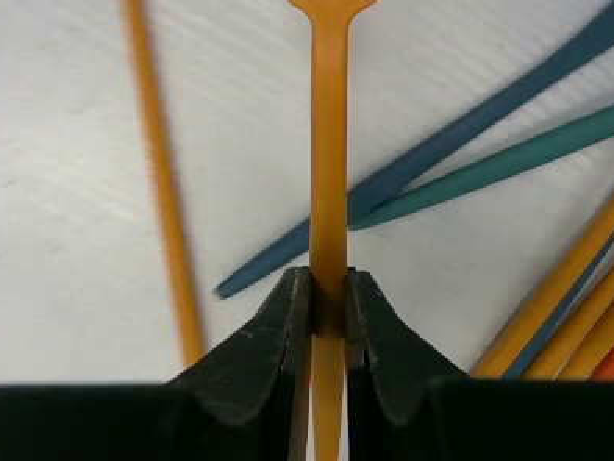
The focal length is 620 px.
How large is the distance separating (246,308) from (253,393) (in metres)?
0.116

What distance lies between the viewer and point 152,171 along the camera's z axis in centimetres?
17.7

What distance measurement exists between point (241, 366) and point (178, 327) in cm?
11.2

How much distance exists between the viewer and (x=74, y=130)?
0.174 meters

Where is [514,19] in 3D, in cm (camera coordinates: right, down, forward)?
(5.6, -5.6, 16.0)

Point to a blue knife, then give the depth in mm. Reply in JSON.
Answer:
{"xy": [536, 83], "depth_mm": 165}

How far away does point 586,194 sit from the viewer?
177mm

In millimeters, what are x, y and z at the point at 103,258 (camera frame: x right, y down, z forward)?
(-61, 8, 188)

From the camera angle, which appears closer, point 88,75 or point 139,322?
point 88,75

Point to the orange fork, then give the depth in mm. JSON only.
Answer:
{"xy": [330, 60], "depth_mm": 122}

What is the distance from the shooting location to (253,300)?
0.191m

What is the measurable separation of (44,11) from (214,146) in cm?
5.7

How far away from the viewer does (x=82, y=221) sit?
18.3 cm

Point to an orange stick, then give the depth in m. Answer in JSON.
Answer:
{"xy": [147, 91], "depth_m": 0.168}

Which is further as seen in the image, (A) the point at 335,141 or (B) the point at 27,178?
(B) the point at 27,178

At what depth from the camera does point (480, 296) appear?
189mm

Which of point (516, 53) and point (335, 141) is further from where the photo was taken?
point (516, 53)

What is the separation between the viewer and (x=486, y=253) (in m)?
0.184

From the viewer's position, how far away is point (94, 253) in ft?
0.614

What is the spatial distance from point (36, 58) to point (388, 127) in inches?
3.86
